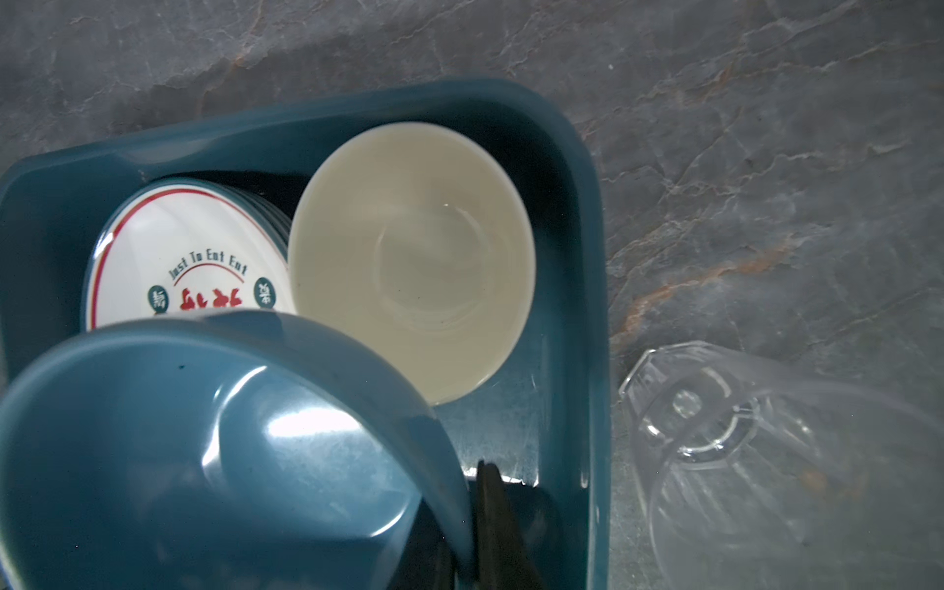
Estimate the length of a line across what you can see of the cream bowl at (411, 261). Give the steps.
True size ~ 11.1 cm
Opposite edges: (312, 177), (525, 323)
Size in the image = sqrt((525 - 312)**2 + (323 - 177)**2) = 258 px
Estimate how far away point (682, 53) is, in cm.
16.7
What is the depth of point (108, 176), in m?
0.198
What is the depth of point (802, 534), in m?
0.170
